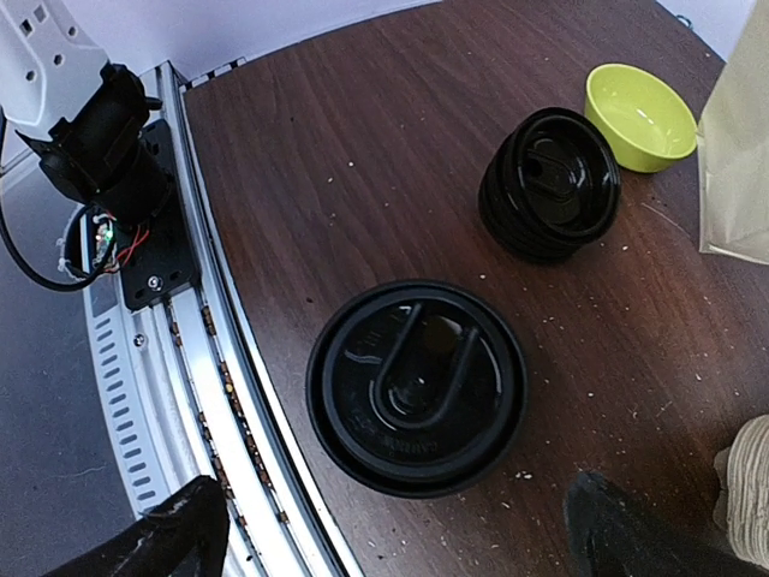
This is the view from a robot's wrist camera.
> Does the black lid at [417, 375] measure less than 20 cm from side to side?
Yes.
> Is it the black lid at [417, 375] or the lime-green bowl that's closer to the camera?
The black lid.
> Measure the black lid at [417, 375] to the lime-green bowl at [647, 125], straight line. (in centimeters) A rough figure will do.
~35 cm.
